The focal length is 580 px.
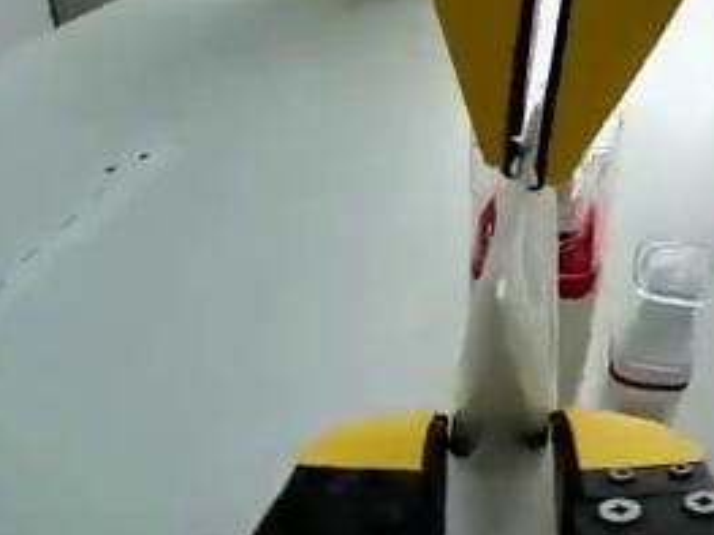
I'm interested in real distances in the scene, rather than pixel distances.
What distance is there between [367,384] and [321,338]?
0.042 m

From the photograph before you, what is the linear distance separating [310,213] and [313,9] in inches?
20.14

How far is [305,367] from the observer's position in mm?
305

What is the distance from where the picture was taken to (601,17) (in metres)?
0.079

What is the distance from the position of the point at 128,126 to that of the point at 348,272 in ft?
1.105

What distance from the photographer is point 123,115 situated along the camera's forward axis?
57.5cm

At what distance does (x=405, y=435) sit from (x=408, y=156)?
36.7 cm

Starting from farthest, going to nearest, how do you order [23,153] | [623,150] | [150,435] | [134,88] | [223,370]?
[134,88]
[23,153]
[623,150]
[223,370]
[150,435]

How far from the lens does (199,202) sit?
43.5 cm

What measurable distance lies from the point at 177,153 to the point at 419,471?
18.05 inches

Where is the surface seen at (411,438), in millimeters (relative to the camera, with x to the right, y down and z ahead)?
(9, 33, 106)

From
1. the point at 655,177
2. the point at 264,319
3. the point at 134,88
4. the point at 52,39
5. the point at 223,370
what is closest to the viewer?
the point at 223,370

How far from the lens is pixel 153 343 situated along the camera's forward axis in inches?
12.94

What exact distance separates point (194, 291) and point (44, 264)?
5.60 inches

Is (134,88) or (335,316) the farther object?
(134,88)

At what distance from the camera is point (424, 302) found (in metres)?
0.330

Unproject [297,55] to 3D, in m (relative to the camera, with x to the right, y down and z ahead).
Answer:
(-0.078, -0.244, 0.648)

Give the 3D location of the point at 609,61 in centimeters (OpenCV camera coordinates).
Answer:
(4.0, -3.3, 8.2)

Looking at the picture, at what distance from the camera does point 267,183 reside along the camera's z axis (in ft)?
1.457

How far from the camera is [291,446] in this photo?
27.1cm

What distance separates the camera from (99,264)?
15.32 inches

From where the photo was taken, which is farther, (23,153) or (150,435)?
(23,153)

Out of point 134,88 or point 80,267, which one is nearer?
point 80,267
